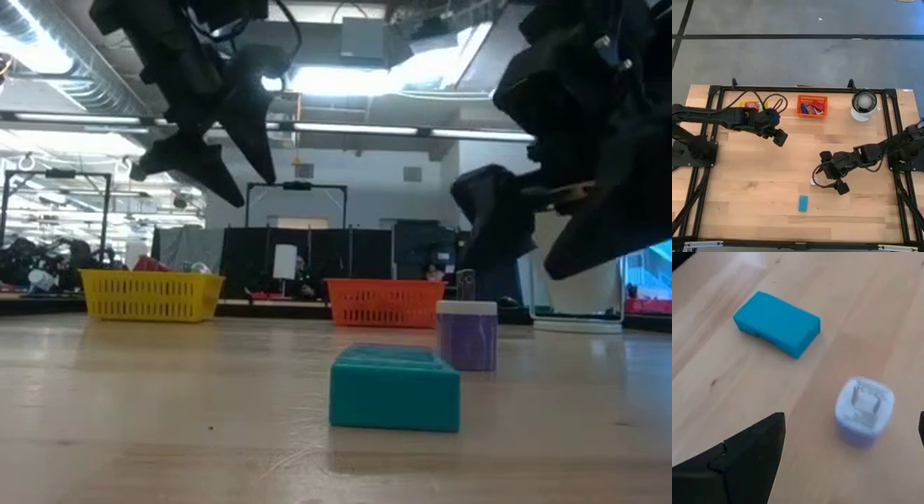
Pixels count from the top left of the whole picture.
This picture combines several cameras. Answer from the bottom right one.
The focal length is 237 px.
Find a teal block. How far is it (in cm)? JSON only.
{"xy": [777, 323], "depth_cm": 18.4}
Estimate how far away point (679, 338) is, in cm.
19.7
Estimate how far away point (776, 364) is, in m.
0.18
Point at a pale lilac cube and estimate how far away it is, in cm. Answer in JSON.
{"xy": [865, 410], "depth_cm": 12.6}
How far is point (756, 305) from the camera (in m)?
0.19
